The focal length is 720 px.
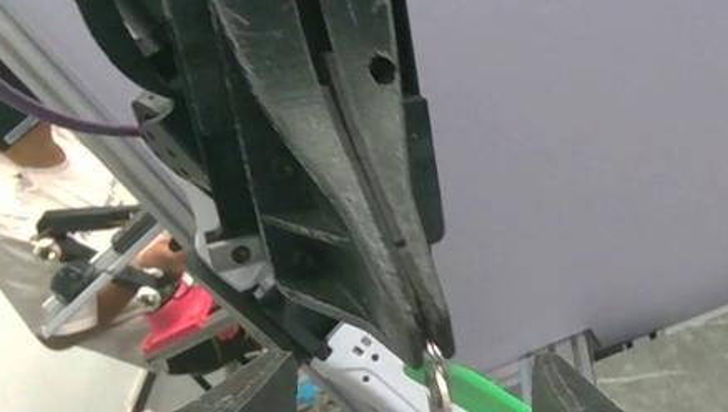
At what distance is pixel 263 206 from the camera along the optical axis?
0.732 ft

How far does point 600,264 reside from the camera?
793 mm

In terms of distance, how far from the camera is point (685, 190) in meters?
0.732

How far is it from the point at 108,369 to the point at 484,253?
9.072 ft

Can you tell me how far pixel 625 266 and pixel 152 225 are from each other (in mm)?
600

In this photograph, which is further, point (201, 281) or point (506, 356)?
point (506, 356)

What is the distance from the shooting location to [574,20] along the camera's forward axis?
0.660 metres

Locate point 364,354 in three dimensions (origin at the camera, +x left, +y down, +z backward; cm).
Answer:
(-0.1, 11.7, -56.3)

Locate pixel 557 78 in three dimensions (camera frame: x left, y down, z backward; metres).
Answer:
(-0.186, -0.121, -0.689)

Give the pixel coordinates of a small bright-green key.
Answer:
(491, 392)

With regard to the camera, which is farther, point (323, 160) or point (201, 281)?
point (201, 281)

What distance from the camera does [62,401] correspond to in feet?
9.504

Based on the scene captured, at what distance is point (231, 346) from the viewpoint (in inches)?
59.44

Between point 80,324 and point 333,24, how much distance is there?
4.727 feet

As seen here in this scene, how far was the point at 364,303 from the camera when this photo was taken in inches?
7.65

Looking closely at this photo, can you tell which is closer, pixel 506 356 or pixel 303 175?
pixel 303 175

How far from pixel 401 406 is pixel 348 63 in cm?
40.4

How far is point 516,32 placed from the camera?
2.203 feet
